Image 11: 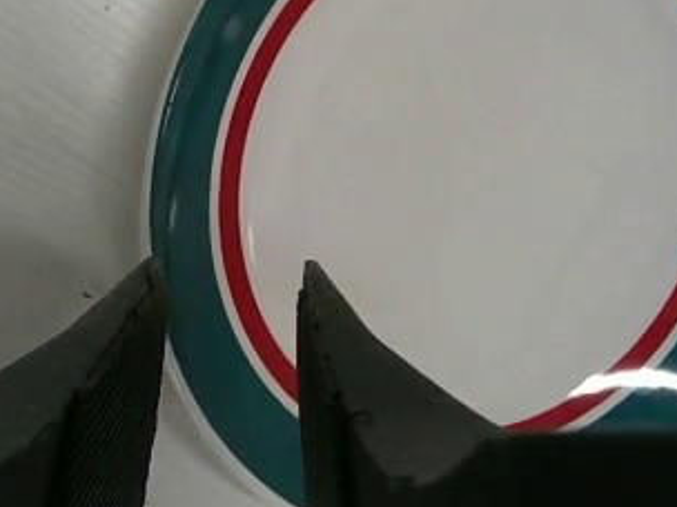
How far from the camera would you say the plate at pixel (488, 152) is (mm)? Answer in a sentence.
In camera coordinates, the plate at pixel (488, 152) has a depth of 238 mm.

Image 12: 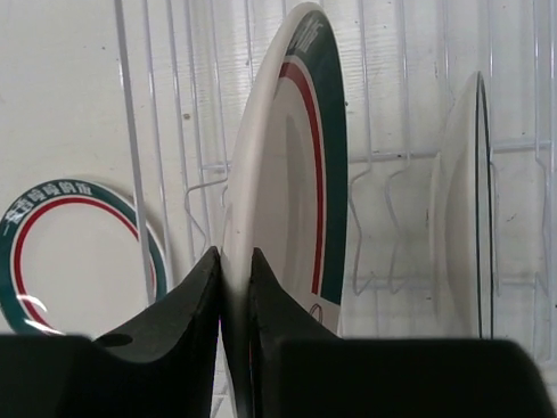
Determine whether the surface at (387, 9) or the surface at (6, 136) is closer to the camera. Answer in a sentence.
When the surface at (387, 9) and the surface at (6, 136) are compared by distance to the camera, the closer is the surface at (387, 9).

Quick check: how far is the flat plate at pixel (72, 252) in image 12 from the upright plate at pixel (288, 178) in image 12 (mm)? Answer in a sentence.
The distance from the flat plate at pixel (72, 252) in image 12 to the upright plate at pixel (288, 178) in image 12 is 335 mm.

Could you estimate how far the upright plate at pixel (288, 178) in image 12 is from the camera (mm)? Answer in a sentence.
The z-distance from the camera to the upright plate at pixel (288, 178) in image 12 is 200 mm.

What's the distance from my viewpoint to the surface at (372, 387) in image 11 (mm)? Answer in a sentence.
The picture puts the surface at (372, 387) in image 11 at a depth of 94 mm.

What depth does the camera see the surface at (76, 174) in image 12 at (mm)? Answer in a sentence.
The camera sees the surface at (76, 174) in image 12 at a depth of 436 mm.

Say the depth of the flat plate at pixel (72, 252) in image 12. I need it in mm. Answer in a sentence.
Relative to the camera, the flat plate at pixel (72, 252) in image 12 sits at a depth of 449 mm.

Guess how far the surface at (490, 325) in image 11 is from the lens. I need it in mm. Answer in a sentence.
The range from the camera to the surface at (490, 325) in image 11 is 255 mm.

